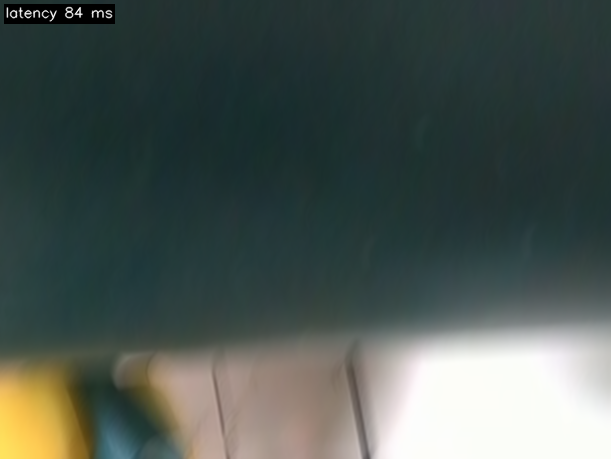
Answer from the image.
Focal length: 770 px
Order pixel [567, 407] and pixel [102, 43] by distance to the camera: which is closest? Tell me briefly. pixel [102, 43]
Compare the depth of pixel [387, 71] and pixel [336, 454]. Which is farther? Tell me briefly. Pixel [336, 454], it's more distant.
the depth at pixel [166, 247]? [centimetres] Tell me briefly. Depth: 4.1 cm.
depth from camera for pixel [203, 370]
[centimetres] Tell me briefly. Its depth is about 28.2 cm.
